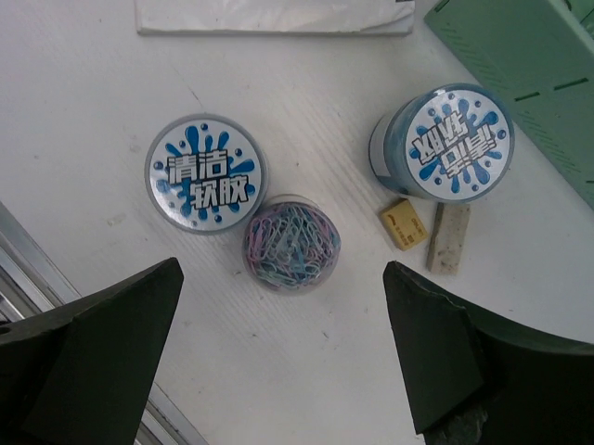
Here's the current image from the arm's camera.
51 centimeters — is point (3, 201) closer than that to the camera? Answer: Yes
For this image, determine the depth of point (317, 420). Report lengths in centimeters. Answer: 29.4 centimeters
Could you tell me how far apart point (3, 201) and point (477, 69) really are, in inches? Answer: 13.5 inches
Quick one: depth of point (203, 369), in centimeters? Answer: 28.2 centimeters
